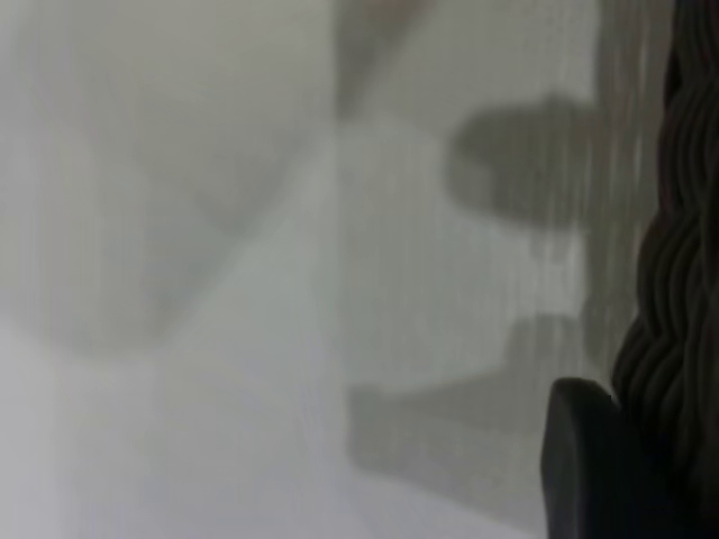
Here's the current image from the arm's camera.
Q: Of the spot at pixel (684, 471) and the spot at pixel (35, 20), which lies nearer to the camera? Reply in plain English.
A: Of the spot at pixel (684, 471) and the spot at pixel (35, 20), the one in front from the camera's view is the spot at pixel (684, 471).
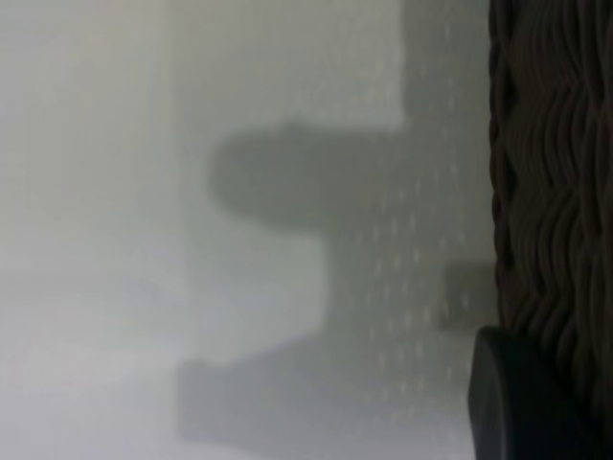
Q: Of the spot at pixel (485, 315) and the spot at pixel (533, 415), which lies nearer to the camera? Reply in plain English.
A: Of the spot at pixel (485, 315) and the spot at pixel (533, 415), the one in front from the camera's view is the spot at pixel (533, 415).
